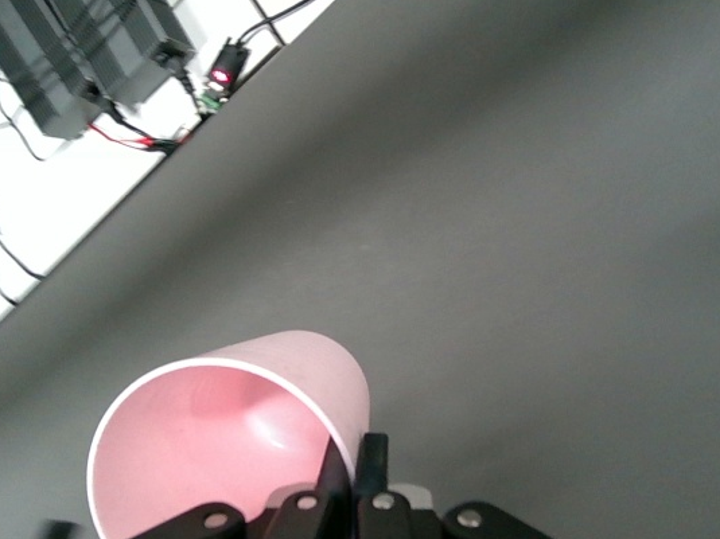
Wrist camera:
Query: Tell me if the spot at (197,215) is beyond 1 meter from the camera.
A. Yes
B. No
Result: B
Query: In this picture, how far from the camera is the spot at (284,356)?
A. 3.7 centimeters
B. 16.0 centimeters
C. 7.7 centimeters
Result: B
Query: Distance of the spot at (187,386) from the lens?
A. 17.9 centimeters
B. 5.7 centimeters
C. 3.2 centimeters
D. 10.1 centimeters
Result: A
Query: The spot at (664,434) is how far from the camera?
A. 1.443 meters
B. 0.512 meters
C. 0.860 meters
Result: B
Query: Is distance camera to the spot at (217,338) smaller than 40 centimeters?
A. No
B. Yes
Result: A
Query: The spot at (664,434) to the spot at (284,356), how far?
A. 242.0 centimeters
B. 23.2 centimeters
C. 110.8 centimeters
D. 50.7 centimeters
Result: D
